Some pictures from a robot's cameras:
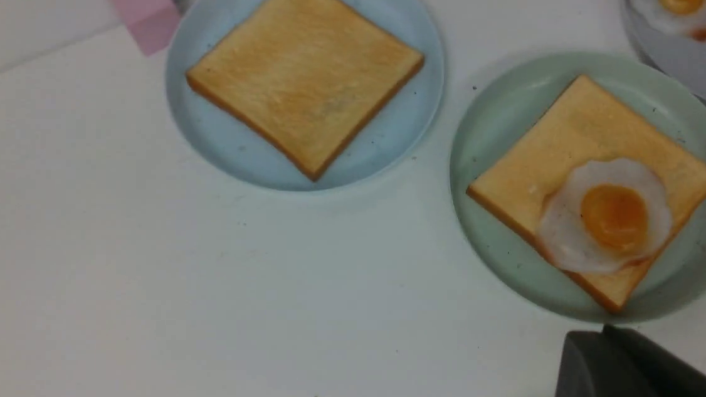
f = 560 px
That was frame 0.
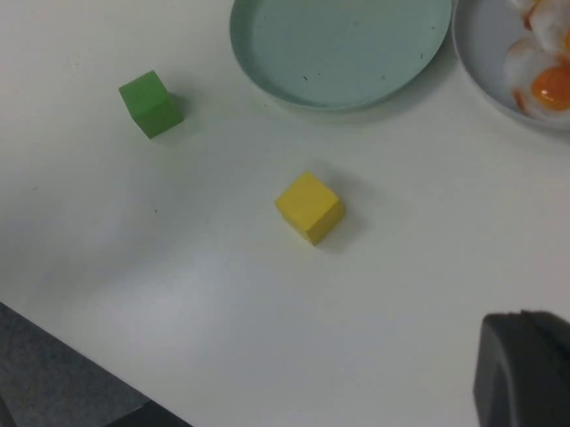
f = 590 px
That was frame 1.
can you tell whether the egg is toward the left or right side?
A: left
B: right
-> B
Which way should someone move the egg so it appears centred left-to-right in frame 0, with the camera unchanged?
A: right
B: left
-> B
